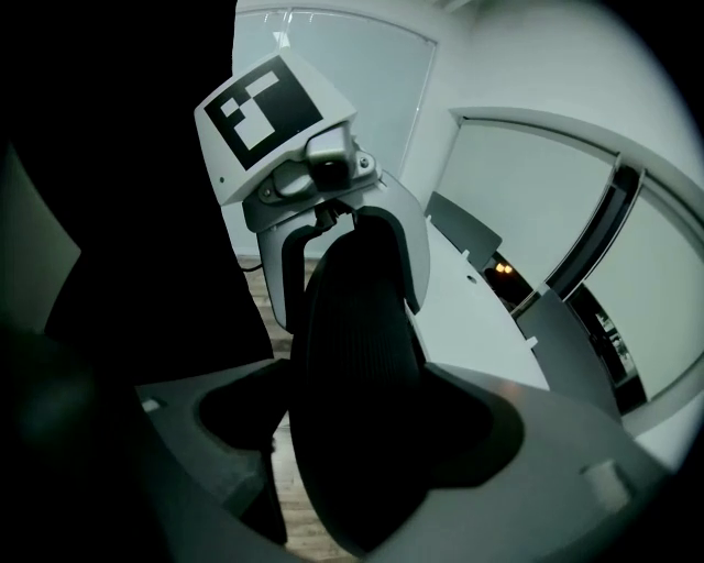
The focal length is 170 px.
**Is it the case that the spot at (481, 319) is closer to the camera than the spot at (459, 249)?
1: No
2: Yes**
2: Yes

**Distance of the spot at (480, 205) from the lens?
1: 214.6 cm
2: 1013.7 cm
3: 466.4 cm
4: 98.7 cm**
4: 98.7 cm

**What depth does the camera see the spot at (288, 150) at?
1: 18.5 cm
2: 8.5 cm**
2: 8.5 cm

